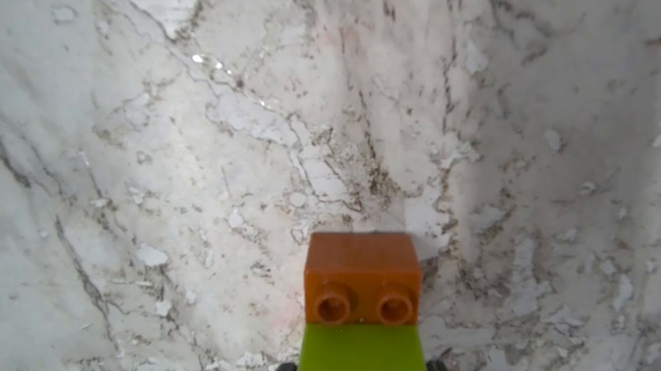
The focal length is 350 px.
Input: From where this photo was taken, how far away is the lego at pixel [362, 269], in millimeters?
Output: 93 millimeters
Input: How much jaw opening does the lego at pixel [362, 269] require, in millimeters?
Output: 31 millimeters
